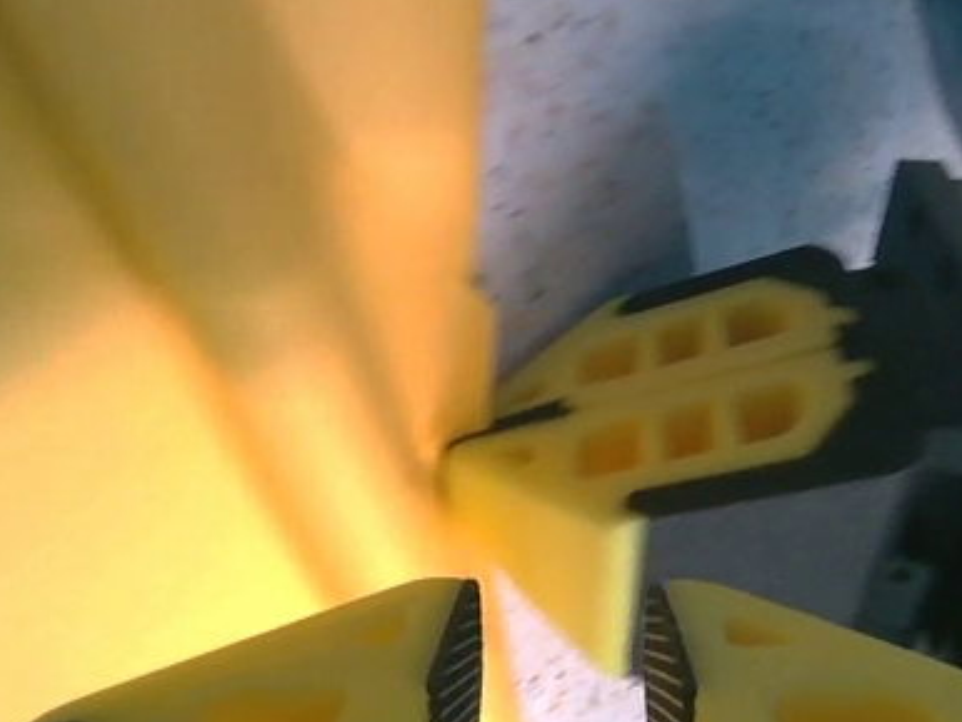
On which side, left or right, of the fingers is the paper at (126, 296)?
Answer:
left
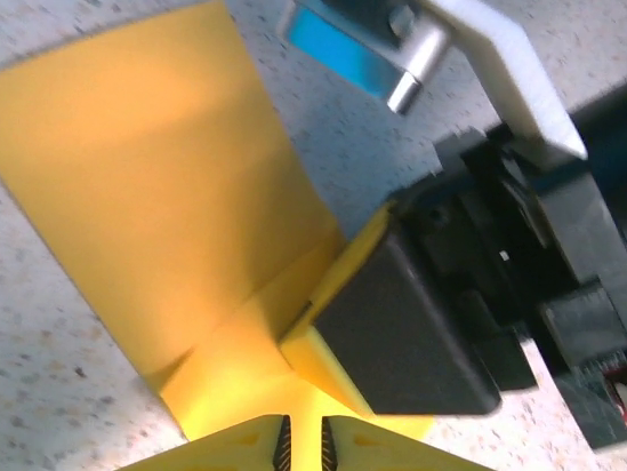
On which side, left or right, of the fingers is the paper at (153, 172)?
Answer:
left
